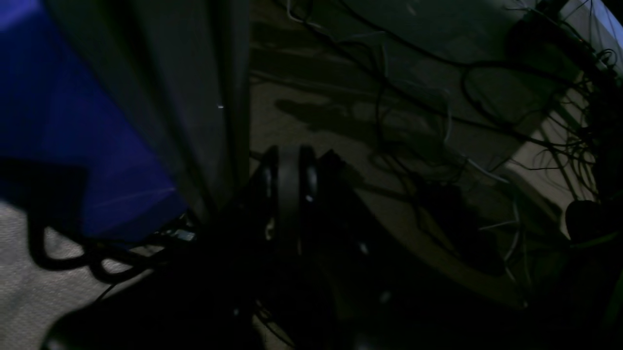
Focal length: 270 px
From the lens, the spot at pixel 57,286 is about 47 cm away.
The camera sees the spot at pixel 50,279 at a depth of 48 cm.
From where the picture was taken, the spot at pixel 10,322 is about 44 cm away.
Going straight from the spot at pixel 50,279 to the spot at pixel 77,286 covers 5 cm.
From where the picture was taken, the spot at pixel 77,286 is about 48 cm away.
